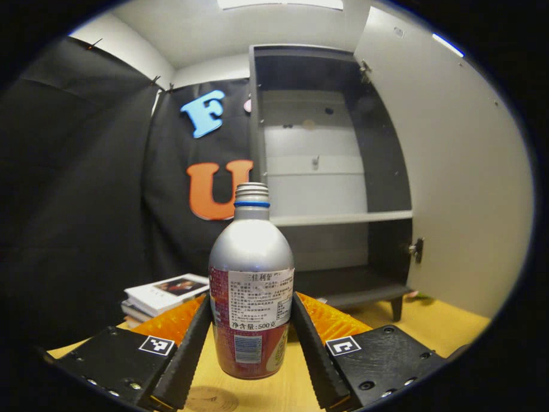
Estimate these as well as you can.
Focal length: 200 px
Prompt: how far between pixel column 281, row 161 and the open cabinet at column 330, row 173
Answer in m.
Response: 0.170

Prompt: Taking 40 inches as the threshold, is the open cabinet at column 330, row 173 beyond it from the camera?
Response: no

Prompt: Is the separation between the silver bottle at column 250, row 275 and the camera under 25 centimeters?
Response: yes

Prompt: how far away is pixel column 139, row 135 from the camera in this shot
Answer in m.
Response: 0.728

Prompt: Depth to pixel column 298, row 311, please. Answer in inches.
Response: 4.4

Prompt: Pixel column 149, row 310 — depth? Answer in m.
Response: 0.299

